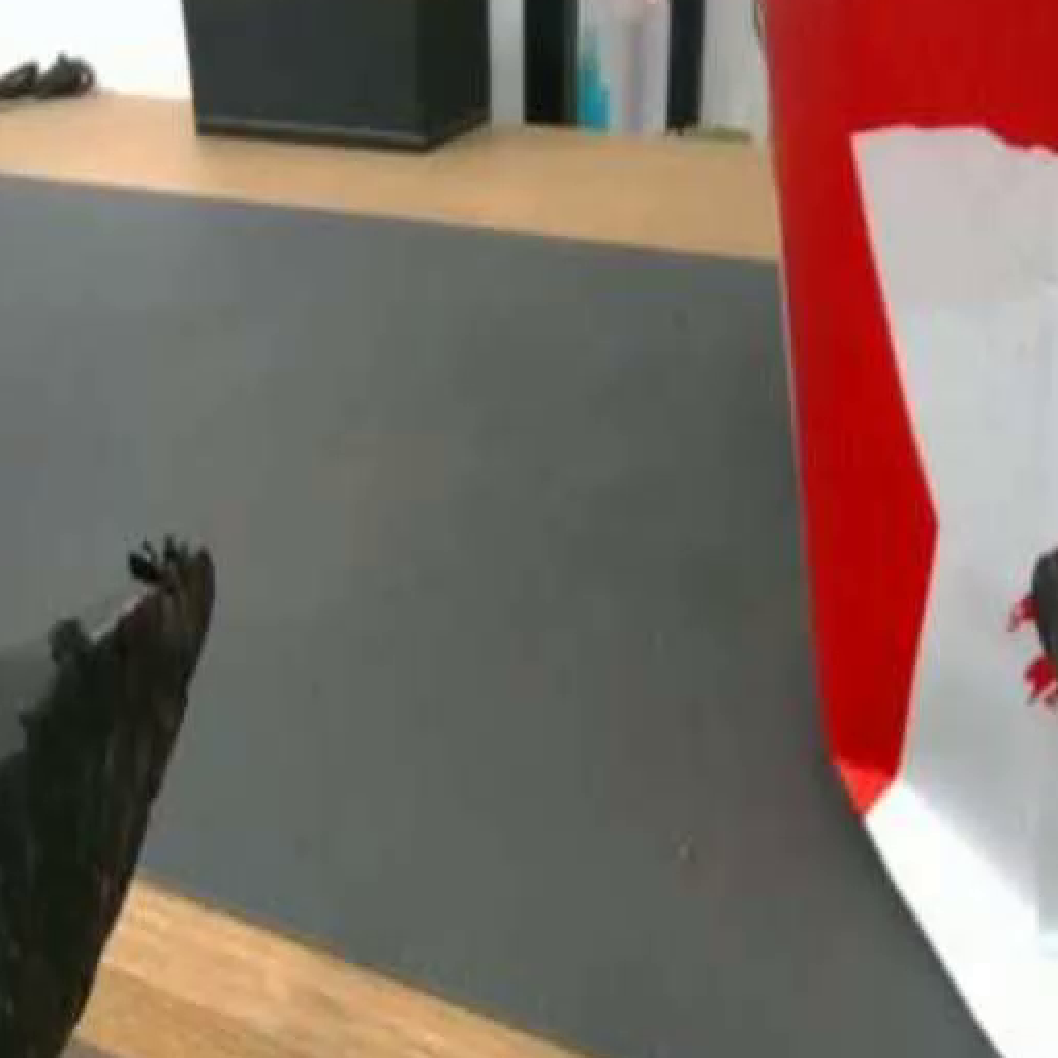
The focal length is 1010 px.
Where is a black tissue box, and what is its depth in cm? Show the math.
Position in the image: (306, 48)
Edge pixels: (189, 50), (486, 50)
Span in pixels = 486 - 189 = 297 px
Real span ≈ 22.7 cm
Depth = focal length * real span / span in pixels = 1010 * 22.7 / 297 = 77.2 cm
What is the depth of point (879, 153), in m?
0.182
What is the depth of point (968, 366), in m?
0.182
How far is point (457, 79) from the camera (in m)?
0.763
